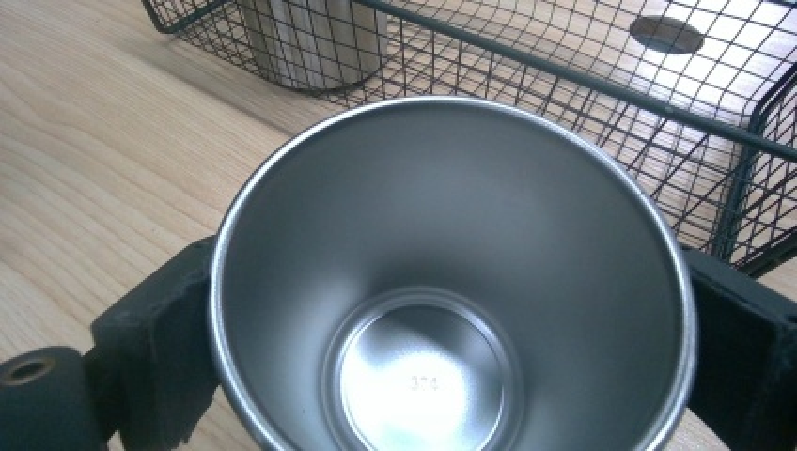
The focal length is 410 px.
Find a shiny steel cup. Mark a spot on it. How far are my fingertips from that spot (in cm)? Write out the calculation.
Where the fingertips would meet: pixel (430, 249), depth ≈ 11.2 cm
Shiny steel cup: pixel (452, 311), depth ≈ 11.9 cm
Ahead = object depth − fingertip depth = 11.9 − 11.2 = 0.7 cm
Right of the fingertips ≈ 0.7 cm
Down from the fingertips ≈ 1.8 cm
Straight-line distance = √(ahead² + right² + down²) = √(0.7² + 0.7² + 1.8²) = 2.1 cm
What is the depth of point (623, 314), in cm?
7.8
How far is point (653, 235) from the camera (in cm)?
7.3
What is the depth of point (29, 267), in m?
0.19
